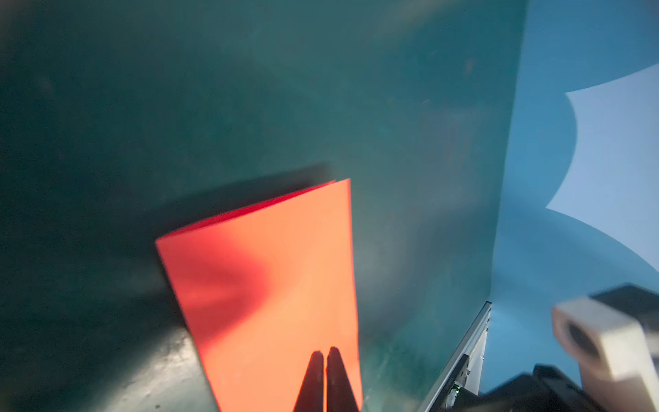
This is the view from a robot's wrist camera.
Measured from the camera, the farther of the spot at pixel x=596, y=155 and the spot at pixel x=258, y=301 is the spot at pixel x=596, y=155.
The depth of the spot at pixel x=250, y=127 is 4.2 inches.
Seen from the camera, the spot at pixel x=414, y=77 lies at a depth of 7.7 inches.
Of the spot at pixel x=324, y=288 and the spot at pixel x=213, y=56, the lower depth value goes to the spot at pixel x=213, y=56.
